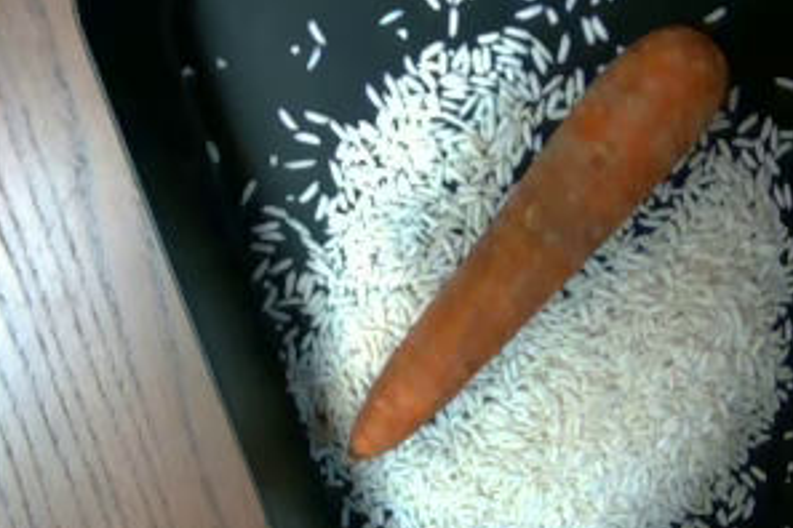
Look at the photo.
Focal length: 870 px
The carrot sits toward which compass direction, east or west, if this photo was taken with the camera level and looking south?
West
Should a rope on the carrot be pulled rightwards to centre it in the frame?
No
